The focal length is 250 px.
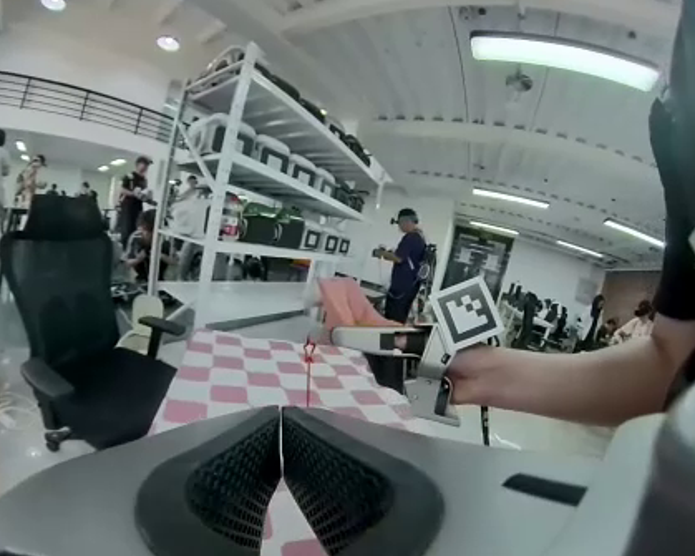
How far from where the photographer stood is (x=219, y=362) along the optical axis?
586 mm

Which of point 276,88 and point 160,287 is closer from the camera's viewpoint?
point 276,88

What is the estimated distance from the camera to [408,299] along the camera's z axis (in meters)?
2.81

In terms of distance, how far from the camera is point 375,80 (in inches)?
90.62

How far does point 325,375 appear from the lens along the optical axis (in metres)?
0.71

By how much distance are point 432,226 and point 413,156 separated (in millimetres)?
1842

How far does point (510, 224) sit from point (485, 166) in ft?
8.13

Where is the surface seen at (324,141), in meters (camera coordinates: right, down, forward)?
(-0.135, -1.013, 1.750)

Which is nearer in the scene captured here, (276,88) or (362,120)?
(276,88)

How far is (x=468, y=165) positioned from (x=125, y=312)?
4789 mm

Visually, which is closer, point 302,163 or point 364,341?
point 364,341

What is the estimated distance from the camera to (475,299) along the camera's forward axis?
27.0 cm

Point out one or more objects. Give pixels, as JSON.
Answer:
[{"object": "stick", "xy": [309, 359]}]

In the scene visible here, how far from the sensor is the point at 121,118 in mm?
4048

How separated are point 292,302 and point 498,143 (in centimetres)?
289.8

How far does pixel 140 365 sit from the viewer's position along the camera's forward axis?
823mm

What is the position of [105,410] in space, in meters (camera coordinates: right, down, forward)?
(-0.781, 0.464, 0.528)

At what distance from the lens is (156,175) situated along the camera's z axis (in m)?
5.17
